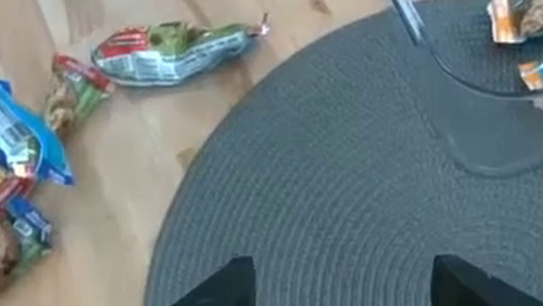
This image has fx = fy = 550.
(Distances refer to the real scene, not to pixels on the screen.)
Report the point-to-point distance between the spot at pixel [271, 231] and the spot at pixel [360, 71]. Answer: 11.1 cm
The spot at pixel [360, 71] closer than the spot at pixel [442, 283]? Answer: Nope
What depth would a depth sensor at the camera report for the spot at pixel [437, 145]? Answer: 30.0 cm
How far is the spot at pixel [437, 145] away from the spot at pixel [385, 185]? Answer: 3.7 cm
